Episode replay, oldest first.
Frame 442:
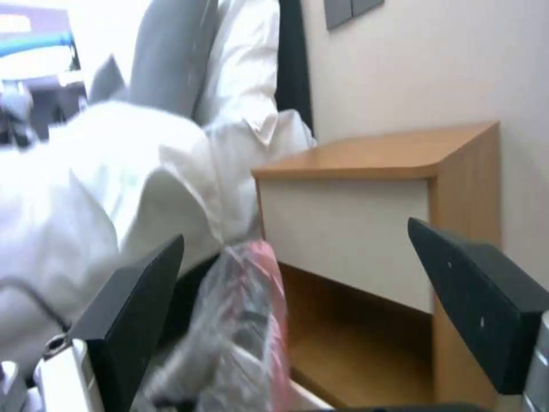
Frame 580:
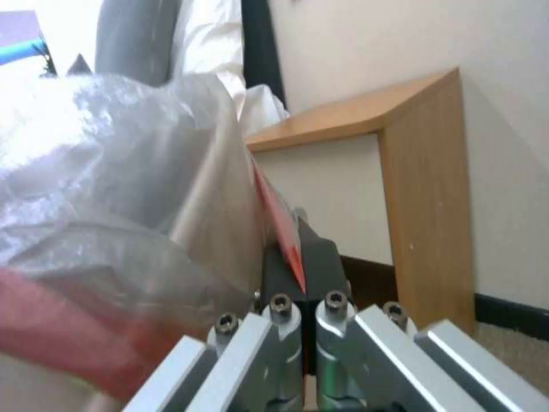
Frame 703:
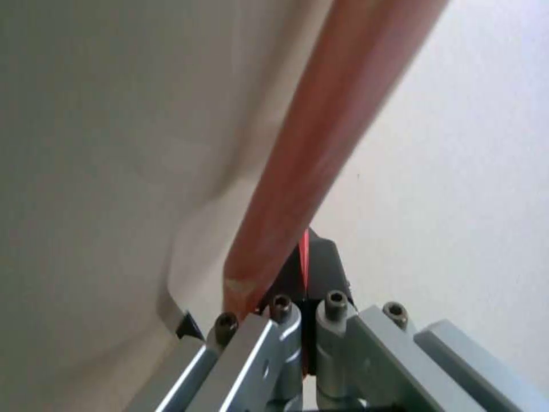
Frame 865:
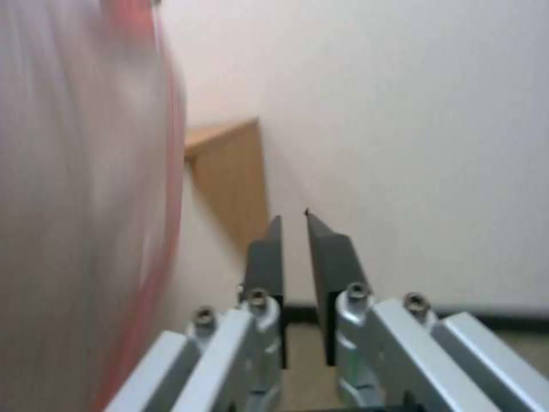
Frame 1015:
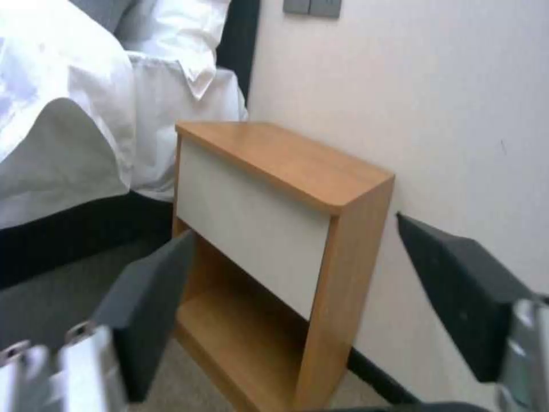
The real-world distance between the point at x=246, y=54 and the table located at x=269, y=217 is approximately 54 cm.
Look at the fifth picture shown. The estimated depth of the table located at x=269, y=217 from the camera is 49 cm.
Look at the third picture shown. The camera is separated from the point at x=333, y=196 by 68 cm.
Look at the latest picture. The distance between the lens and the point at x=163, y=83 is 65 cm.
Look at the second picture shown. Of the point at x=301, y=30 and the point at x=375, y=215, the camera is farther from the point at x=301, y=30.
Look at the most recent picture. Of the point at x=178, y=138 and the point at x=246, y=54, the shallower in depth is the point at x=178, y=138.
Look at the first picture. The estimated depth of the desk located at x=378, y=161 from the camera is 42 cm.
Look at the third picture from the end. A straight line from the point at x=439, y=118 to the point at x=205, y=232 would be 60 cm long.
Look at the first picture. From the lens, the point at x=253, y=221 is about 73 cm away.
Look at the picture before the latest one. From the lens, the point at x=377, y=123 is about 63 cm away.
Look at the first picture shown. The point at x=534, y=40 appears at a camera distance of 50 cm.
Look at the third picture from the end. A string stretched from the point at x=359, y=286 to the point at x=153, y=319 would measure 50 cm.
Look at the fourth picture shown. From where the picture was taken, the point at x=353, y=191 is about 68 cm away.
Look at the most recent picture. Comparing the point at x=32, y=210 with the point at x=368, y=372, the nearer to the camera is the point at x=32, y=210.
